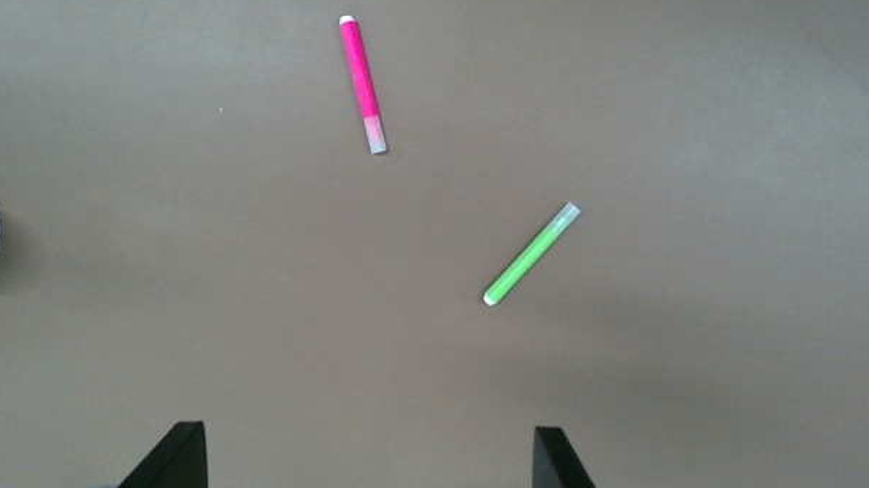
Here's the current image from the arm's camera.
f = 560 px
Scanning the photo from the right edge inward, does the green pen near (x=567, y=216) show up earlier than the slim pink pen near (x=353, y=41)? yes
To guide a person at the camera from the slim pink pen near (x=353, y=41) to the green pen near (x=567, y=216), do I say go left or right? right
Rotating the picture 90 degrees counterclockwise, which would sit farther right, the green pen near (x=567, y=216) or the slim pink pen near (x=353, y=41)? the green pen
